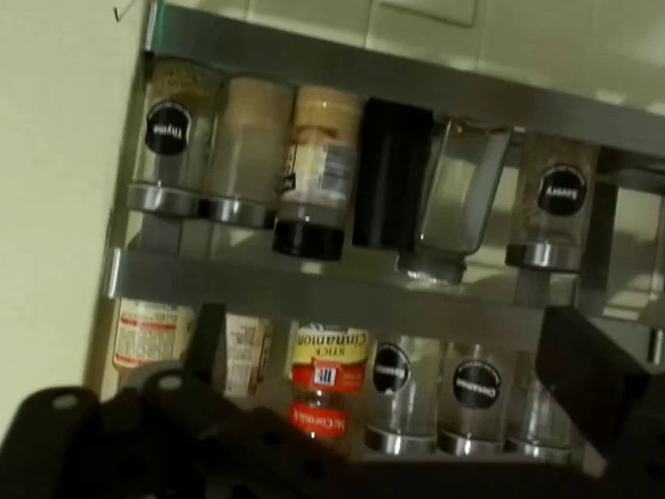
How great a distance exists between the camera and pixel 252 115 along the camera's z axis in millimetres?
337

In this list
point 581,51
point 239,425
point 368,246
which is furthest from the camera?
point 581,51

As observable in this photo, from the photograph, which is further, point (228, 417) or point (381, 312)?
point (381, 312)

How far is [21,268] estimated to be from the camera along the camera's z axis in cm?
31.6

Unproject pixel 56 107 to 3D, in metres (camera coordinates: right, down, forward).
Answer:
(-0.158, -0.082, 0.322)

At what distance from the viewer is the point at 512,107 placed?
1.098ft

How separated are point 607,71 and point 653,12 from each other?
0.191 ft

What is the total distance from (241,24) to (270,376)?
0.21 metres

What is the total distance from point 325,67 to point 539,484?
0.835 feet

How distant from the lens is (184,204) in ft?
1.06

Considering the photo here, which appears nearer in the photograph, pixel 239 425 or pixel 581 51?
pixel 239 425

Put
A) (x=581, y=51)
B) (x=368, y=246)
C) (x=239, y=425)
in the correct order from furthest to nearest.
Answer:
(x=581, y=51) → (x=368, y=246) → (x=239, y=425)

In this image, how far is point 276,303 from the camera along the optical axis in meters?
0.29

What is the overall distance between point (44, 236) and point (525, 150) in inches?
11.41

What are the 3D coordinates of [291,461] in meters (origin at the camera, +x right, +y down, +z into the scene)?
(-0.006, 0.031, 0.086)

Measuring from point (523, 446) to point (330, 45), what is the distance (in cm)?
27.3

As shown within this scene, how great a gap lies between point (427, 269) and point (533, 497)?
0.922 ft

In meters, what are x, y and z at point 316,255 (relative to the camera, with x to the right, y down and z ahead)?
(-0.010, 0.004, 0.344)

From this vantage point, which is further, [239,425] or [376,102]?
[376,102]

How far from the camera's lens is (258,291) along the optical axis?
0.948ft

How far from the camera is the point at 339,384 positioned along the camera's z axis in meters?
0.32

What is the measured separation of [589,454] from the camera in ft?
1.42

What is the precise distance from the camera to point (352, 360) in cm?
32.7
